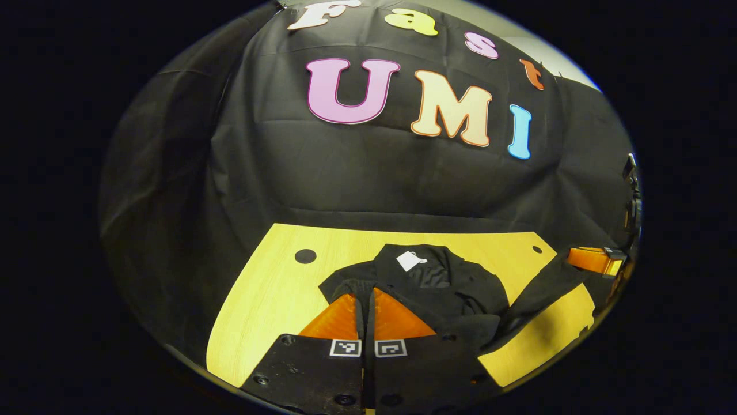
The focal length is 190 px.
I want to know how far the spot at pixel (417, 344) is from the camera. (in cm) roughly 6.0 cm
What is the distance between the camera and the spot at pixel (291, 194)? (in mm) roughly 646 mm
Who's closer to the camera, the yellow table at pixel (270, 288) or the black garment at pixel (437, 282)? the yellow table
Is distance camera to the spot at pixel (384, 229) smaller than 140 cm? yes
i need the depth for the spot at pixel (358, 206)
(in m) roughly 0.681 m
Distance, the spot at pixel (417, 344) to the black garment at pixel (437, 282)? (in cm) roughly 32.0 cm
